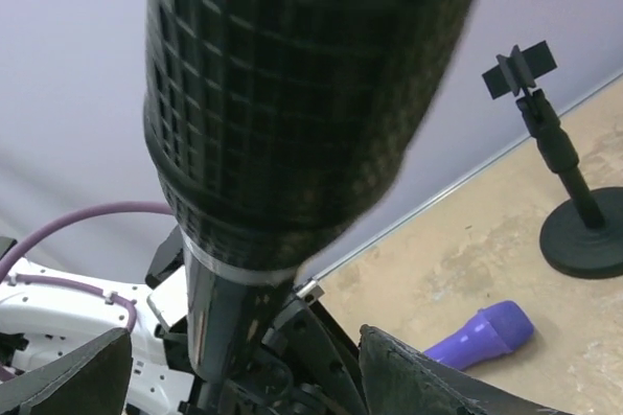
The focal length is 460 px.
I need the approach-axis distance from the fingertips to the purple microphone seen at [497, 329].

Around 16.6 centimeters.

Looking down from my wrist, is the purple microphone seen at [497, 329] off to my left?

Nope.

